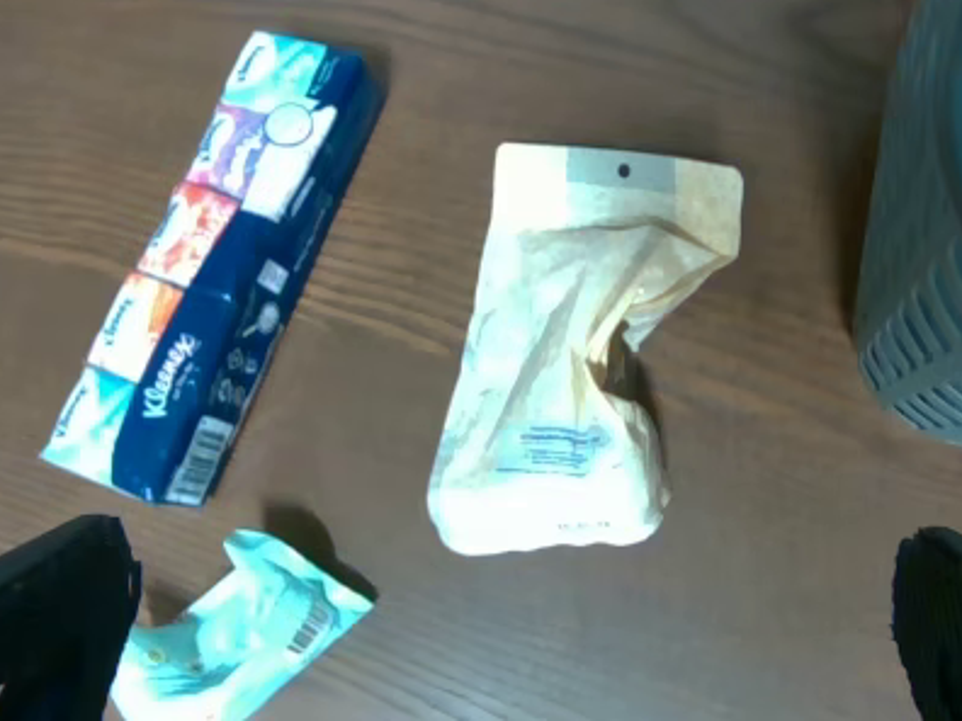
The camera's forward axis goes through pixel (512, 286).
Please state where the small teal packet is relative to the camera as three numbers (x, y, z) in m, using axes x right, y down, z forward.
(-0.129, 0.160, 0.385)
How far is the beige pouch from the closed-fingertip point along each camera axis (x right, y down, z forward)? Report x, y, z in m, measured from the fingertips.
(0.032, -0.006, 0.292)
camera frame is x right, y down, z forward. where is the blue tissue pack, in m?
(-0.154, 0.006, 0.412)
